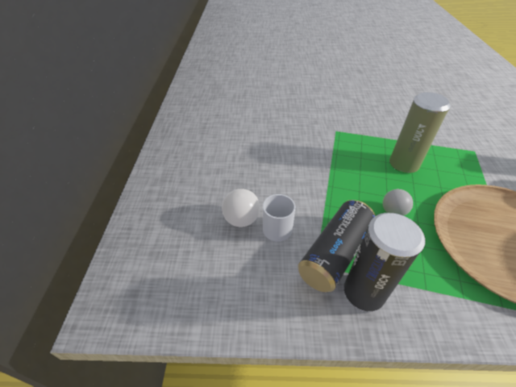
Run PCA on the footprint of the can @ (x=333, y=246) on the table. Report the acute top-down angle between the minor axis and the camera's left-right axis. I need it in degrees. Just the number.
37

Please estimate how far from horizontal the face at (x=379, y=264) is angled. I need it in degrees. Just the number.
90

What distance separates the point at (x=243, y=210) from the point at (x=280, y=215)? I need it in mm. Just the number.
73

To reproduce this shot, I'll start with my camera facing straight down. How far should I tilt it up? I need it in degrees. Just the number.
43

